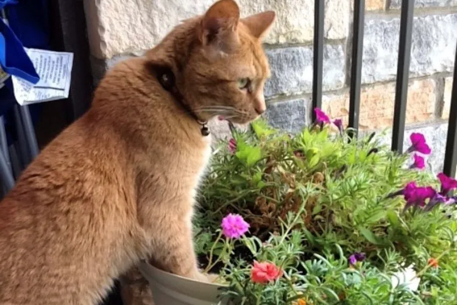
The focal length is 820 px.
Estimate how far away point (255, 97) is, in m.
1.207
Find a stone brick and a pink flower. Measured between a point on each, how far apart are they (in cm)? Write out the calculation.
Stone brick: at (384, 104), depth ~ 161.4 cm
Pink flower: at (265, 272), depth ~ 98.1 cm
Offset across the image ~ 35.6 cm
Depth offset = 161.4 - 98.1 = 63.3 cm
Distance = sqrt(offset across the image**2 + depth offset**2) = sqrt(35.6**2 + 63.3**2) = 72.6 cm
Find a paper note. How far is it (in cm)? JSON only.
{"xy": [48, 77], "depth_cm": 136.4}
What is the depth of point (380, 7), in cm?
154.2
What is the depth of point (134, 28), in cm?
135.9
